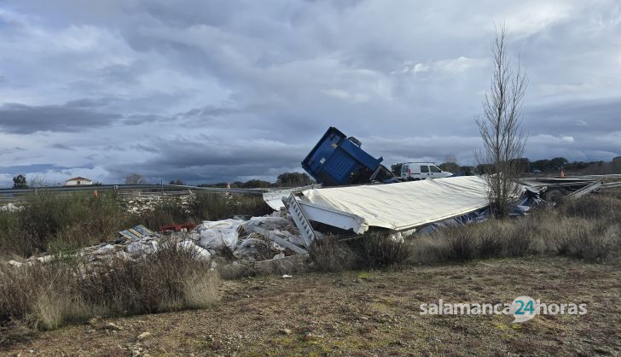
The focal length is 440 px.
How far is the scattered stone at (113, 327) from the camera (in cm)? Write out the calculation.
Endpoints: (103, 325), (122, 328)
True size ≈ 19.9 cm
Size in the image = √((122 − 103)² + (328 − 325)²) = 19 px
Distance from the camera = focal length × true size ÷ size in the image = 440 × 19.9 ÷ 19 = 460.8 cm
